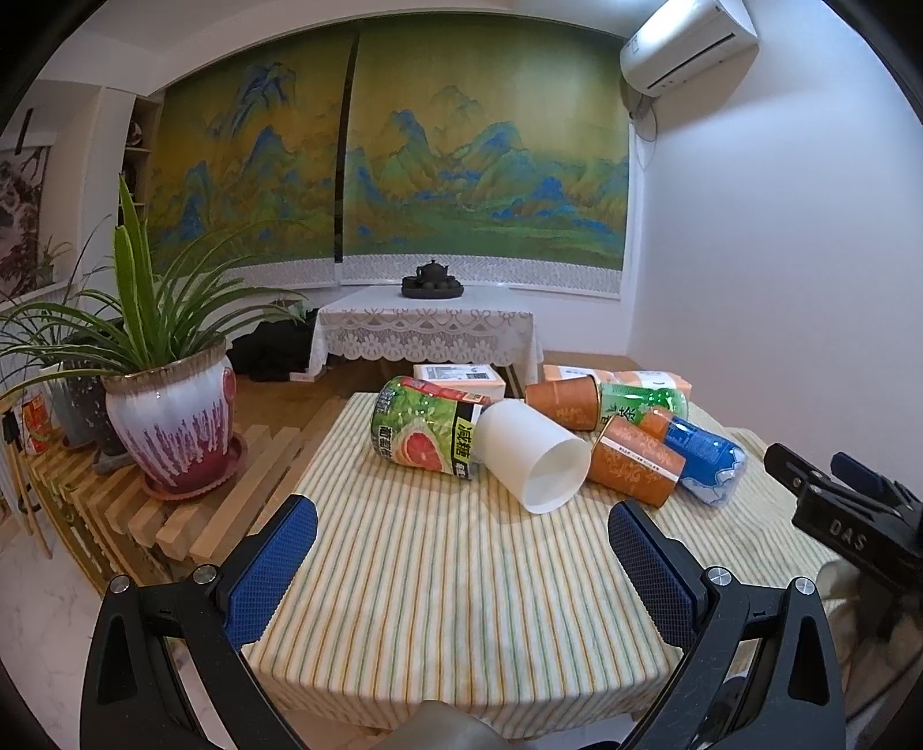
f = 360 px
The width across the grapefruit-print can at 424,423 works out to 93 mm.
The width across the white paper cup works out to 68 mm.
From one end to the other, the white paper cup is roughly 110 mm.
